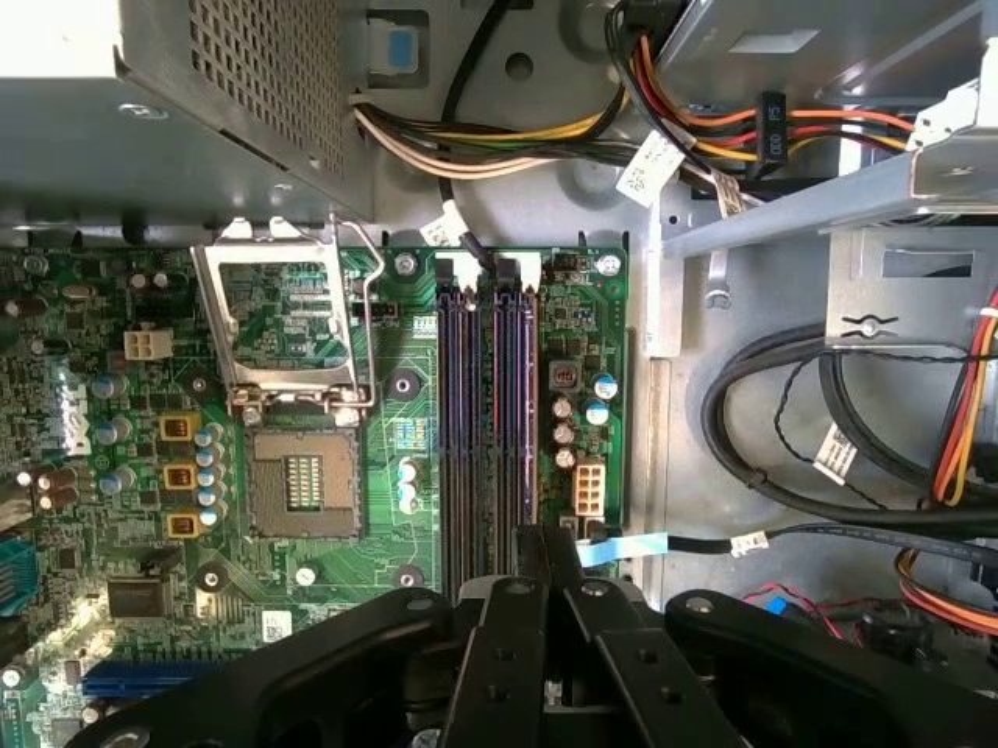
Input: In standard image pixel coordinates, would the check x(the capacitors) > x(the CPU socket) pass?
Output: Yes.
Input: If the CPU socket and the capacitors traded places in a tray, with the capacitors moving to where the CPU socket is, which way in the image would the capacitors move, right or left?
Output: Left.
